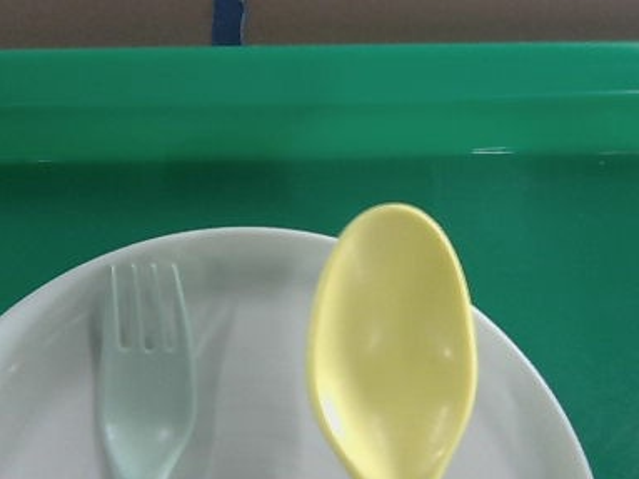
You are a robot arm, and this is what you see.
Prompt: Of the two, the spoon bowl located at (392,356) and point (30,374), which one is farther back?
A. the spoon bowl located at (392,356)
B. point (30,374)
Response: B

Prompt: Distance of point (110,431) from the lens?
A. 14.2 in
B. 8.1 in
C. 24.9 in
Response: B

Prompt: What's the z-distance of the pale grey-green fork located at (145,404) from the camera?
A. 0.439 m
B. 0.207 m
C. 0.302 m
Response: B

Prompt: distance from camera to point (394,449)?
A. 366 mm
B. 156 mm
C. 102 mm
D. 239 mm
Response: B

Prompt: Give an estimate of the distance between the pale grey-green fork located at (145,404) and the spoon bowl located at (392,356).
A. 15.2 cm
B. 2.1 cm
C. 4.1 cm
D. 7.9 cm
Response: D

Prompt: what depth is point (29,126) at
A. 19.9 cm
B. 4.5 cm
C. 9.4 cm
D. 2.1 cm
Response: A

